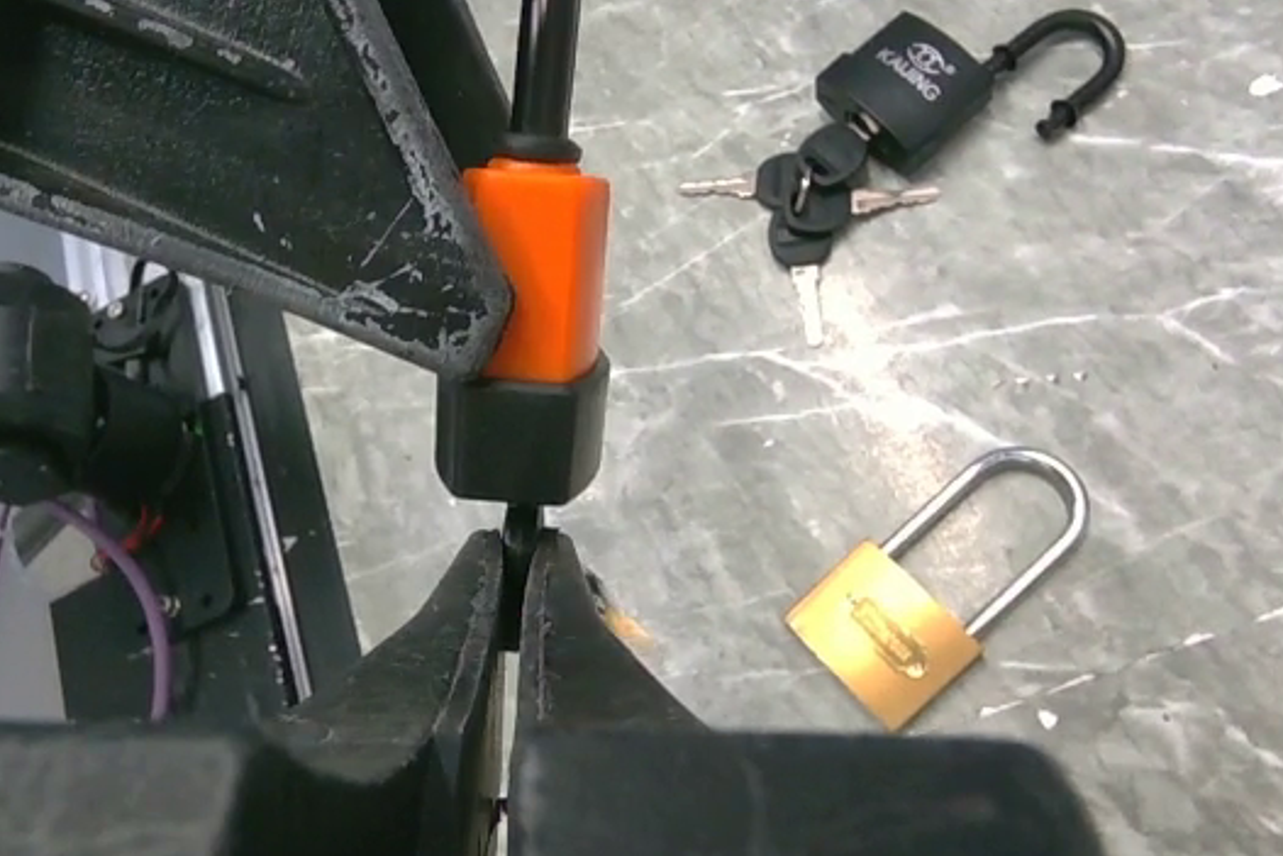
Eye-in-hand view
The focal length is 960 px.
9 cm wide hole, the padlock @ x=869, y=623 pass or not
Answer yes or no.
yes

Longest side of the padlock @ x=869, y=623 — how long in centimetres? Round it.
11

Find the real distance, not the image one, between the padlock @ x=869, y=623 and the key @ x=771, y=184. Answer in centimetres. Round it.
19

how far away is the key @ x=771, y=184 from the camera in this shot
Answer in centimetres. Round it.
42

